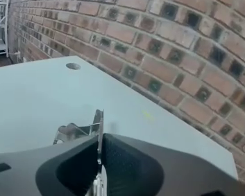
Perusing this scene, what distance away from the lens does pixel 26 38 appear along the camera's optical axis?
0.62 m

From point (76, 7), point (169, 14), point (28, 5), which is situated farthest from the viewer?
point (28, 5)

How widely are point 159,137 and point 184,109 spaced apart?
0.16m

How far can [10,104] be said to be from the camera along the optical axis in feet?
0.47

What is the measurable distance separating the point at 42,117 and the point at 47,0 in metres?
0.75

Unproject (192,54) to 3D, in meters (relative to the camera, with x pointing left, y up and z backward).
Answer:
(-0.210, 0.118, -0.267)

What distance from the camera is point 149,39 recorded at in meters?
0.30

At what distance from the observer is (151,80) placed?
350 millimetres

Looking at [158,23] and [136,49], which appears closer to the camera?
[158,23]

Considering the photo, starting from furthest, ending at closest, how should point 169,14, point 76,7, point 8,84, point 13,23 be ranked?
point 13,23, point 76,7, point 169,14, point 8,84

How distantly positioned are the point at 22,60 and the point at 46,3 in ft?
2.71

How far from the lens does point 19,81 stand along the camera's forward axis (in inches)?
7.37

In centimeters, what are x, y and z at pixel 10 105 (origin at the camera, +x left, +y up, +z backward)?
(22.4, -2.7, -14.1)

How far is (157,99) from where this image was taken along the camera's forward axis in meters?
0.37

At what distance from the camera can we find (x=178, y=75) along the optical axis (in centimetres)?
30.9

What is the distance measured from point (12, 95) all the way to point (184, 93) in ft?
1.55

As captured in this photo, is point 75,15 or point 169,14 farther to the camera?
point 75,15

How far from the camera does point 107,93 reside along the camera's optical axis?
30.6cm

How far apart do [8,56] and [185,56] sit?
8.294 feet

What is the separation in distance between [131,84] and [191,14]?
11.76 inches

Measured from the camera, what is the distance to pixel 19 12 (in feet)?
1.84

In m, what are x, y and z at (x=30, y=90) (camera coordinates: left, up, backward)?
(0.218, 0.010, -0.191)

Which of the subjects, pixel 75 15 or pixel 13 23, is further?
pixel 13 23
